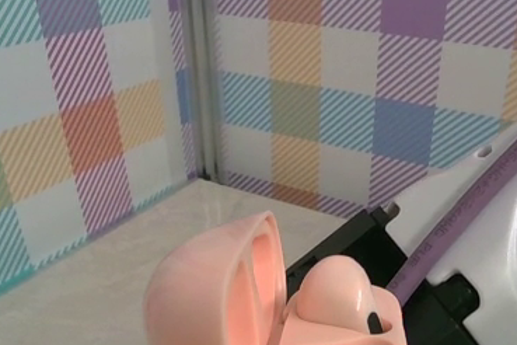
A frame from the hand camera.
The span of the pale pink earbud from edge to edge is 0.013 metres.
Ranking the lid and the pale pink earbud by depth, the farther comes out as the pale pink earbud.
